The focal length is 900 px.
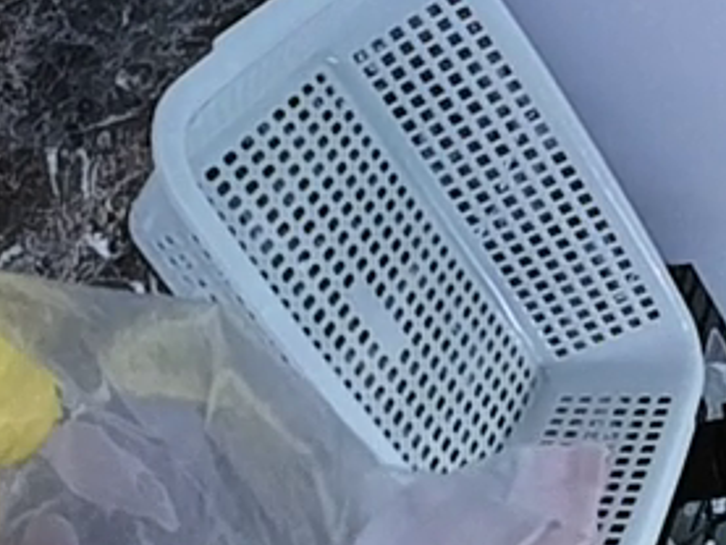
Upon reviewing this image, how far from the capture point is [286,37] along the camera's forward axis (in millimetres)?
391

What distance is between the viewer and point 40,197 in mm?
391

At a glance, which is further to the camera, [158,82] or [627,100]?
[627,100]

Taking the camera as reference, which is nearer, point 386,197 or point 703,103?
point 386,197

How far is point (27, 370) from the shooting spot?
9.42 inches

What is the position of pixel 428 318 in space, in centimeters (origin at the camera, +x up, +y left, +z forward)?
(-2.8, -4.0, 54.6)

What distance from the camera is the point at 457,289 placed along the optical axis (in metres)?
0.57

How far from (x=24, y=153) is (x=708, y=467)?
523 mm

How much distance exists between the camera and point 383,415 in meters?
0.50

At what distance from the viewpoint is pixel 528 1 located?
72.4cm

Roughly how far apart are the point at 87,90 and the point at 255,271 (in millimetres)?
158

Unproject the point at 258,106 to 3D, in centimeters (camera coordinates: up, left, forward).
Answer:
(9.2, 5.8, 48.9)

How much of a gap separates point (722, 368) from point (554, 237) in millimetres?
349

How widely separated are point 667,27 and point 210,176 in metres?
0.42

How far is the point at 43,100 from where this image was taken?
1.319ft

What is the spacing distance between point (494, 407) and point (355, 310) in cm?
12.8

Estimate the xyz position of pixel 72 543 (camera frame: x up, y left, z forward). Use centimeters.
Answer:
(-7.9, 8.2, 24.2)

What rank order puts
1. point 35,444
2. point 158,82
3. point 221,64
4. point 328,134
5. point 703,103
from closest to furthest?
point 35,444 → point 221,64 → point 158,82 → point 328,134 → point 703,103

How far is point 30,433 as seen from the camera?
0.24 meters

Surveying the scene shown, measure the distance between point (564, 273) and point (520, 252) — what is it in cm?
3.3

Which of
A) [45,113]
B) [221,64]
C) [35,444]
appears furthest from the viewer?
[45,113]

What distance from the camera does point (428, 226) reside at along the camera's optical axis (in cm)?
56.5
